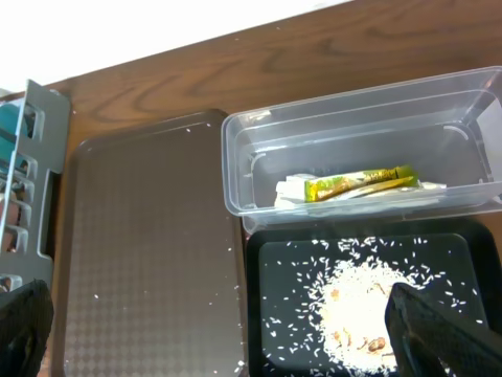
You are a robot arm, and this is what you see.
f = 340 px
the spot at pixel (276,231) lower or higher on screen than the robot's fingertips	Higher.
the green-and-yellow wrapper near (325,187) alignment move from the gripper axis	Right: 13.8 centimetres, down: 10.7 centimetres.
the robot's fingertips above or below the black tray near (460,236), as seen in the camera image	Below.
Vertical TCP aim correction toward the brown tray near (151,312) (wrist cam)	Down.
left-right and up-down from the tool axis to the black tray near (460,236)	Right: 28.7 centimetres, down: 14.5 centimetres.
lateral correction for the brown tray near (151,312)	Left.
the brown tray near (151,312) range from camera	47.8 centimetres.
